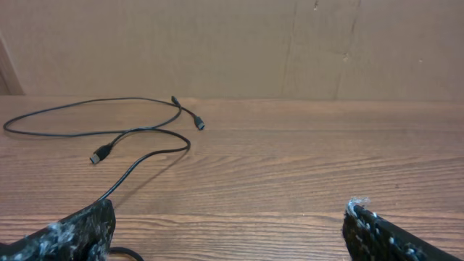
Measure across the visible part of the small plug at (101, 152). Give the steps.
Real size: about 4.3 cm
Edge pixels: (91, 161), (112, 145)
Apparent size = sqrt((112 - 91)^2 + (161 - 145)^2) = 26 px
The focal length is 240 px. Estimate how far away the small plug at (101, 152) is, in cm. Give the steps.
Distance = focal length * real size / apparent size = 240 * 4.3 / 26 = 39.7 cm
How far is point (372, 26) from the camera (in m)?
0.549
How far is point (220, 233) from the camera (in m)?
0.274
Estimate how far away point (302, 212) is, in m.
0.304
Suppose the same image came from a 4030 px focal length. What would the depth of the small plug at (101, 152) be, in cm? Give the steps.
Distance = focal length * real size / apparent size = 4030 * 4.3 / 26 = 666.5 cm
